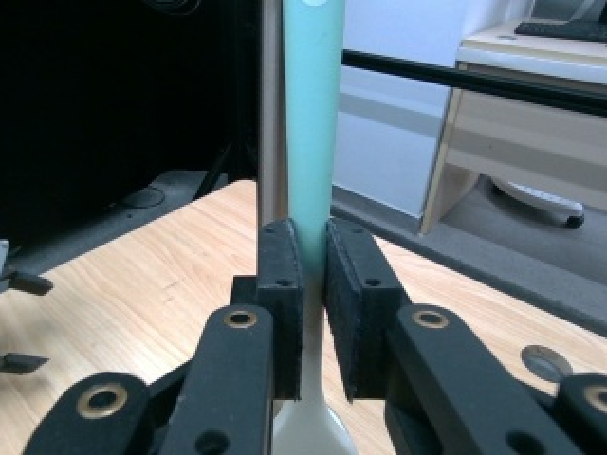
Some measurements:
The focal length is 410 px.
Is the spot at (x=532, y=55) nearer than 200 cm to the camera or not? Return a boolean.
True
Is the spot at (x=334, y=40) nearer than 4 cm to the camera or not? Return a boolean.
False
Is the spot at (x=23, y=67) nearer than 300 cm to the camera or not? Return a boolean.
True
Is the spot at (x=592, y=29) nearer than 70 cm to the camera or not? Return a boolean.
False
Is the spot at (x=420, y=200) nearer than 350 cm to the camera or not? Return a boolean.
True
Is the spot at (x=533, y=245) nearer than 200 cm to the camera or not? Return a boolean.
True
